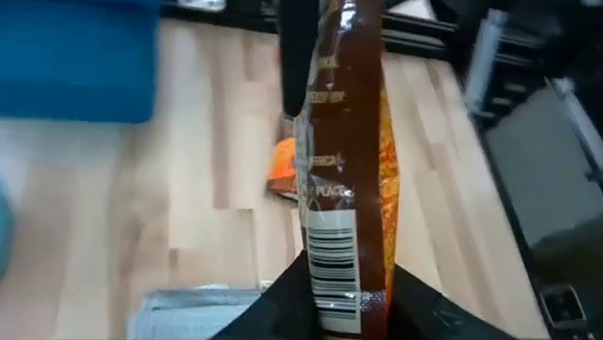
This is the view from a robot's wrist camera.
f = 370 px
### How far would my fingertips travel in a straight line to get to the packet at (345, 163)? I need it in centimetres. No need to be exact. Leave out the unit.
5

